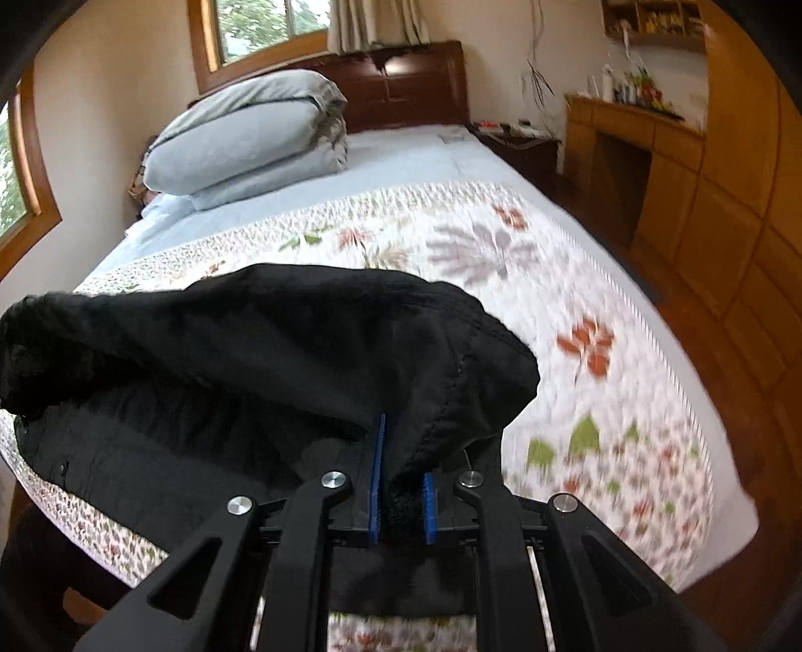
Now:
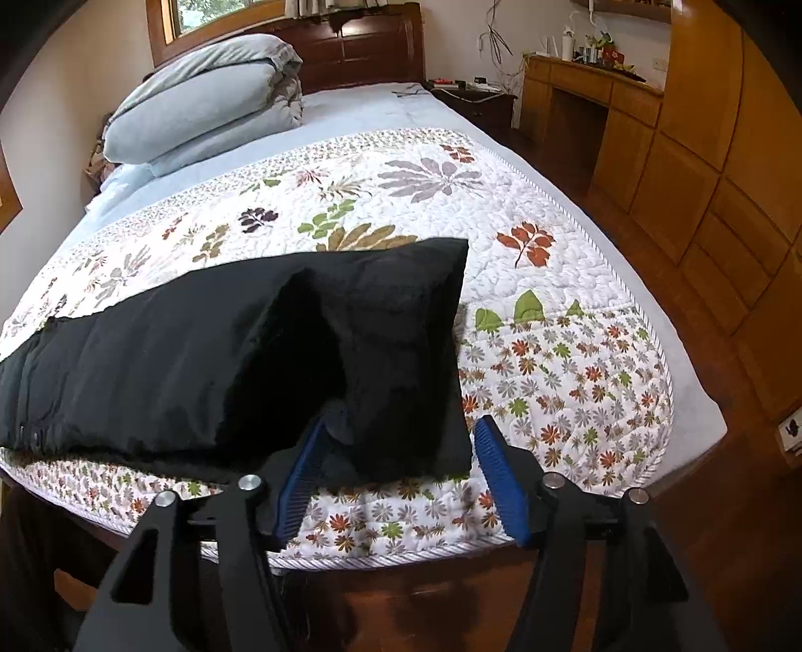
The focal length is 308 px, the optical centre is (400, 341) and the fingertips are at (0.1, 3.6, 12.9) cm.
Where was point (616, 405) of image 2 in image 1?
[655, 538]
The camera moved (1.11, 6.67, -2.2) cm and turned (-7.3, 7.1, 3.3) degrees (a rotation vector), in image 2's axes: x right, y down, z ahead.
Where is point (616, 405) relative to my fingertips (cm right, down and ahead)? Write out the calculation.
Match in image 1: (655, 538)
Lens distortion: too large to triangulate
Depth by eye: about 19.4 cm
Right of the camera: about 16.9 cm
Down from the camera: about 5.1 cm
From the fingertips = (right, down, depth) - fingertips = (16.9, 5.1, 19.4) - (0.1, 3.6, 12.9) = (16.8, 1.5, 6.5) cm
Between the fingers? no
